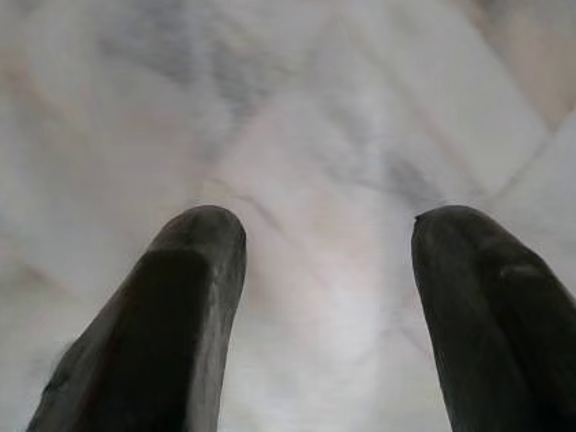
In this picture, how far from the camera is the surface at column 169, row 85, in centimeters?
64.3 cm or so.
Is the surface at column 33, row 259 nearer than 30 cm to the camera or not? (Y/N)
N.
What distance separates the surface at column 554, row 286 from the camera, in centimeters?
I'd say 6.9 cm.
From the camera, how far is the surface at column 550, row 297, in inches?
The surface at column 550, row 297 sits about 2.6 in away.
